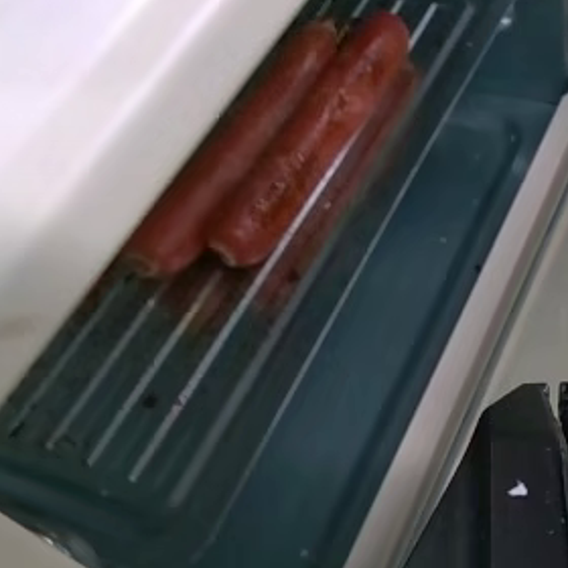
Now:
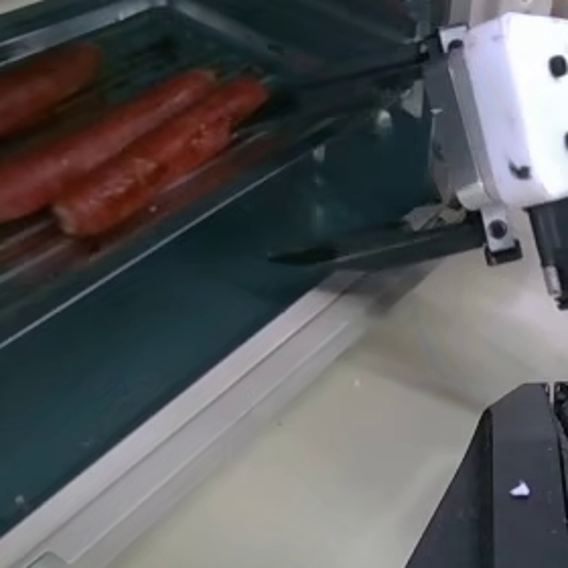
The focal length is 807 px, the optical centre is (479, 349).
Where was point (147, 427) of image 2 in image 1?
[410, 444]
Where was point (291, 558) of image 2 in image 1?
out of view
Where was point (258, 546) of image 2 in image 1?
hidden
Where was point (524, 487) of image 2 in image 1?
on the gripper
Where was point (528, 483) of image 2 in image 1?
on the gripper
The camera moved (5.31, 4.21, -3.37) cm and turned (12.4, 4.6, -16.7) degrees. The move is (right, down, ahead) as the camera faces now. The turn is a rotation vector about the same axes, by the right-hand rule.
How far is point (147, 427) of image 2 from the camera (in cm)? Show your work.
Same point in image 1: (410, 444)
Lens distortion: small
Corrected for the turn = (410, 444) rotated by (-12.4, -4.6, 16.7) degrees = (288, 593)
Disparity in y = 593 - 427 = 166 px
Pixels from centre = 593 - 349 = 244 px
Depth = (focal length · move down - pixels from centre · move ahead) / disparity = (807 · 4.21 - 244 · (-3.37)) / 166 = (3397.47 - (-822.28)) / 166 = 4219.75 / 166 = 25.4 cm
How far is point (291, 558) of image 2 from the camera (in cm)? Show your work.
Same point in image 1: out of view, so can't triangulate
Estimated depth ≈ 25.7 cm
